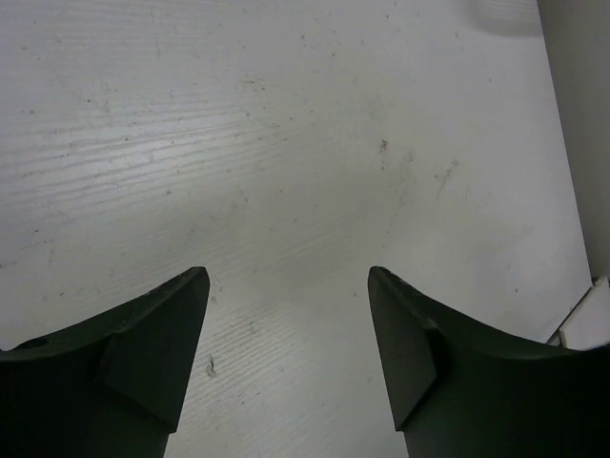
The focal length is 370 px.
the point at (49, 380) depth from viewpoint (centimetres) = 5.8
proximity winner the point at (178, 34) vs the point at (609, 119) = point at (178, 34)
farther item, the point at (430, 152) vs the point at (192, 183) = point at (430, 152)
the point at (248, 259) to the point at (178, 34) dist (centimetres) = 12.5
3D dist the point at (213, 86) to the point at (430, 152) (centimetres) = 19.9
